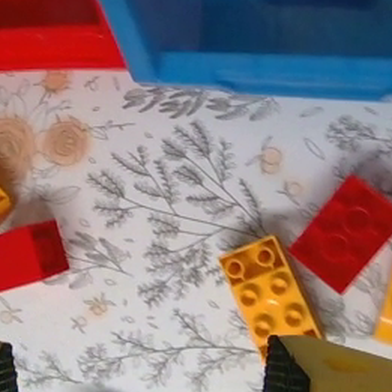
Please work out how wide the red brick near [350, 228] is. Round it. Reply in plain English.
Around 3 centimeters, I'd say.
Determine the length of the red brick near [350, 228]. Round it. Reply in plain English.
5 centimeters or so.
I need the actual distance from the red brick near [350, 228] to the orange brick near [271, 293], not the on-screen one. Round it. Reply in plain English.
~5 centimeters
